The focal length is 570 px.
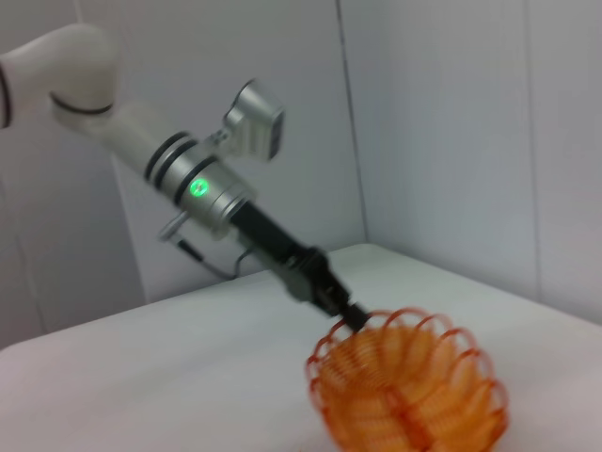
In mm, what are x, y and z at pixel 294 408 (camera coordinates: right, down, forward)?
(-11, 165, 523)

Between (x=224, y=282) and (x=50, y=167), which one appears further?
(x=50, y=167)

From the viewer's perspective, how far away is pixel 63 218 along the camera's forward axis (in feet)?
3.85

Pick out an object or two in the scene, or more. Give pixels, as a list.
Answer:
- basket (409, 391)

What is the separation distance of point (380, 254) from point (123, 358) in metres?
0.43

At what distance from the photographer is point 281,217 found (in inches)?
37.70

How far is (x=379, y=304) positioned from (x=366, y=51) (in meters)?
0.40

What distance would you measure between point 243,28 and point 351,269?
0.40 meters

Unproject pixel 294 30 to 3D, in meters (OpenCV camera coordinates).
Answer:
(-0.019, -0.311, 0.905)

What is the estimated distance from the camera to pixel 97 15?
79.3cm

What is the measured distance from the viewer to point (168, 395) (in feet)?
1.91

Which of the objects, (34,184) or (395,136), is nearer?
(395,136)

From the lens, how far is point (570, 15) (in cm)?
54.2

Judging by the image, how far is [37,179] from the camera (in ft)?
3.74

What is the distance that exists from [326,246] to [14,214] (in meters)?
0.63

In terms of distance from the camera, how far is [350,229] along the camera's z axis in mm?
1011

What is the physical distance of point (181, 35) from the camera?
84.1 cm

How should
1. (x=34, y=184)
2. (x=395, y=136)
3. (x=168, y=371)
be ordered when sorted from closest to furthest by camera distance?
(x=168, y=371) → (x=395, y=136) → (x=34, y=184)
